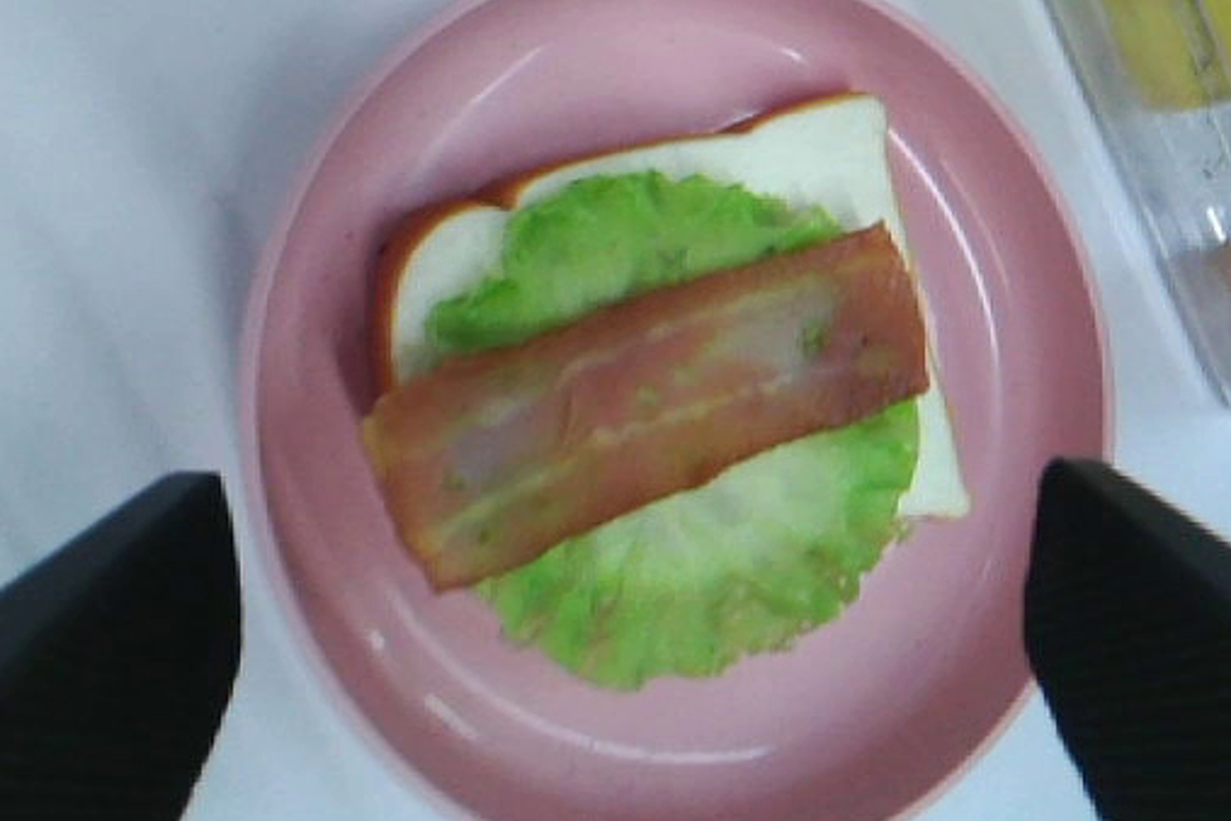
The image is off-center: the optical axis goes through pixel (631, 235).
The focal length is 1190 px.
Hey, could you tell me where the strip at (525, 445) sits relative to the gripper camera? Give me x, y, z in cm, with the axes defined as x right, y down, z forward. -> (-2.2, 4.3, 24.4)
